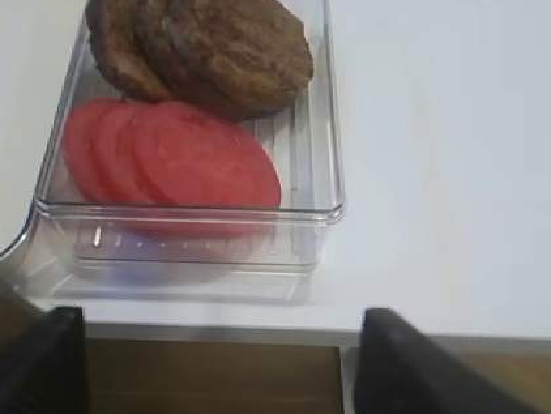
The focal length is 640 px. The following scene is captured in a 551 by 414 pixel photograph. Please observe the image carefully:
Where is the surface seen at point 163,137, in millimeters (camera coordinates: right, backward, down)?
(-53, -303, -33)

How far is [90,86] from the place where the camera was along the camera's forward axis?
0.34 meters

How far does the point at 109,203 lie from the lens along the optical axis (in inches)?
10.58

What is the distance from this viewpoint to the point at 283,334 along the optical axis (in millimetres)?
296

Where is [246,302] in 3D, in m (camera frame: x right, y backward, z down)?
(-0.014, -0.299, 0.045)

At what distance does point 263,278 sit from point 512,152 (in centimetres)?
16.2

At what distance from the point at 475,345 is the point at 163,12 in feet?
0.74

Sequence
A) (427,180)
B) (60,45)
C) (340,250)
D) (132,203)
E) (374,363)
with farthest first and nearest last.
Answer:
1. (60,45)
2. (427,180)
3. (340,250)
4. (132,203)
5. (374,363)

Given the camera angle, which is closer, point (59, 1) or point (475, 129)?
point (475, 129)

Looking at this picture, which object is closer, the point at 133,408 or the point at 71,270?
the point at 71,270

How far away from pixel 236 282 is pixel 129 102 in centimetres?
10.7

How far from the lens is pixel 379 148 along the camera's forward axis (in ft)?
1.19

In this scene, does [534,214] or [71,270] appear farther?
[534,214]

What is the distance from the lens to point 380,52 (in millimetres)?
411

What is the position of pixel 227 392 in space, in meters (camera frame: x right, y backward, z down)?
(-0.084, -1.120, 0.329)

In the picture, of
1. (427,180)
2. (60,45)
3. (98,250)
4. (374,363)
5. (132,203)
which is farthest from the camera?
(60,45)

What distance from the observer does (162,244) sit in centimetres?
29.5

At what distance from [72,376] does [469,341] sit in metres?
0.23

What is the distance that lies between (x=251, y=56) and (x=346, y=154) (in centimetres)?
7.5

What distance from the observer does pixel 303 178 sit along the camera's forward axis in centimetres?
34.2

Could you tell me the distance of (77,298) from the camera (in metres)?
0.29

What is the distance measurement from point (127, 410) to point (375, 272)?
894 mm

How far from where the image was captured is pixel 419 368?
94 millimetres
